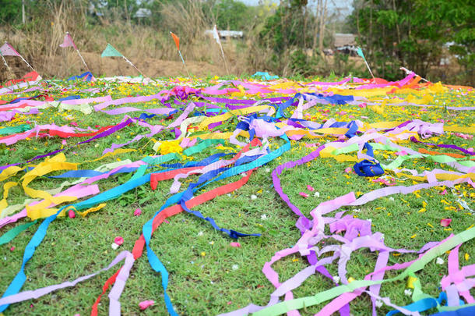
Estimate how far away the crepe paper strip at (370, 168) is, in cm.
247.9
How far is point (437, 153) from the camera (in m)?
2.758
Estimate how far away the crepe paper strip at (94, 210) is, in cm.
203.3
